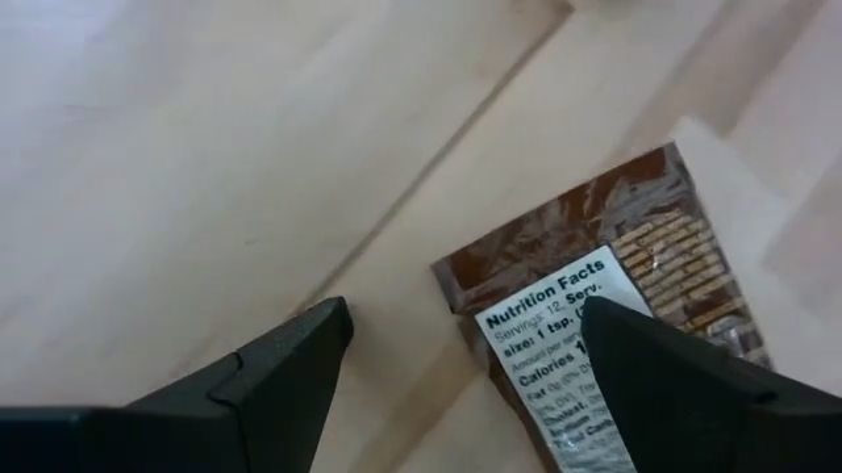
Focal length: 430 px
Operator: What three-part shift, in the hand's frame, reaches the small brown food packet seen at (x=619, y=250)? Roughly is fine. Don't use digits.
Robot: right by four centimetres; up by two centimetres; back by zero centimetres
